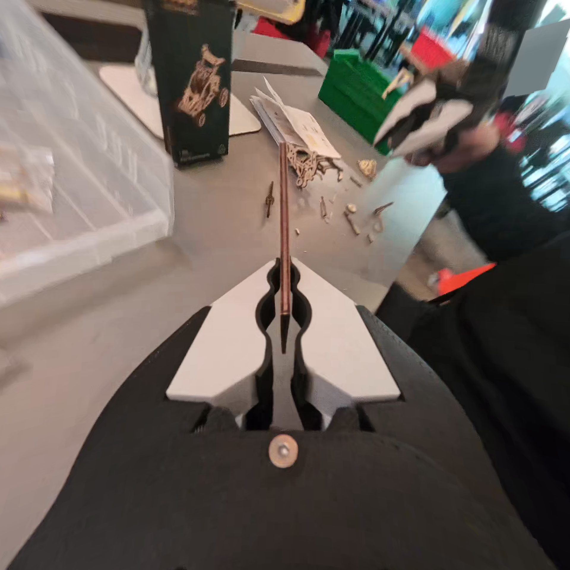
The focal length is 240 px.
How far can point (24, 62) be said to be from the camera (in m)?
0.250

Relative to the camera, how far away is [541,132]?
6.822ft

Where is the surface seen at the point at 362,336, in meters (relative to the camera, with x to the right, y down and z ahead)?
(0.026, 0.017, 0.081)

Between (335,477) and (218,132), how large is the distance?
0.407 meters

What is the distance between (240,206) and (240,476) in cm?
34.8

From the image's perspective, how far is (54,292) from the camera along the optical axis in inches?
8.09

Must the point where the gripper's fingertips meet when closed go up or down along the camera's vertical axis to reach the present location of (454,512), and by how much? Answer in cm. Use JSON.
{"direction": "down", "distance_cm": 5.5}

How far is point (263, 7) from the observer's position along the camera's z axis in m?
0.328

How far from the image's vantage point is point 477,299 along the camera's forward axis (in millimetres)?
315

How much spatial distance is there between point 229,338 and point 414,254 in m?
2.144

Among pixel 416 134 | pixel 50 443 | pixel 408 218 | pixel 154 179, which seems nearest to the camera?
pixel 50 443

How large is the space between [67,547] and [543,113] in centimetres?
358.5

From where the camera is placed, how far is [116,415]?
0.195 ft

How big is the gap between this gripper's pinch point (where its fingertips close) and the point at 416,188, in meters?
0.710

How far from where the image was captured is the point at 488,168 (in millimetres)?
361

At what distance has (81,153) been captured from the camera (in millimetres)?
268

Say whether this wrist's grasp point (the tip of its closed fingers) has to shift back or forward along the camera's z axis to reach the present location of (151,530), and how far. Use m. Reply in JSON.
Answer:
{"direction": "back", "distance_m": 0.112}

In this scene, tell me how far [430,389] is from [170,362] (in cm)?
7.4

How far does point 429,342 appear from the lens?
33.6 centimetres

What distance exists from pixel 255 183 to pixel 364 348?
1.233 feet

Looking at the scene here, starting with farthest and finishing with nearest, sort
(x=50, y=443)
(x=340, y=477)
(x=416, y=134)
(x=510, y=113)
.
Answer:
(x=510, y=113) → (x=416, y=134) → (x=50, y=443) → (x=340, y=477)

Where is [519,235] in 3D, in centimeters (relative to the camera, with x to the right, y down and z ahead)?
(39.0, -8.2, 39.8)

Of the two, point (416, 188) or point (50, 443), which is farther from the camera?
point (416, 188)

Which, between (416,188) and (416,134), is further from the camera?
(416,188)

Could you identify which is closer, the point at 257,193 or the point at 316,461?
the point at 316,461

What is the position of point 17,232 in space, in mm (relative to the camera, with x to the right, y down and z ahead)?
(-240, -47, 214)

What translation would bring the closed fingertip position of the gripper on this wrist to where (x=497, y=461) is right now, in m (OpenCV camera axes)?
(0.205, 0.186, 0.080)
